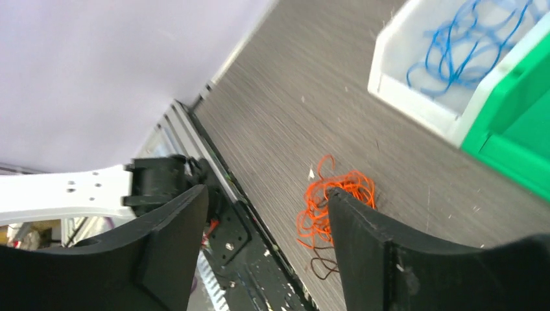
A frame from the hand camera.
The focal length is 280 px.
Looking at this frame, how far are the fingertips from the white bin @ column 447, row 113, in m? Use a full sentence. Measured from the fingertips, the white bin is 0.208 meters away.
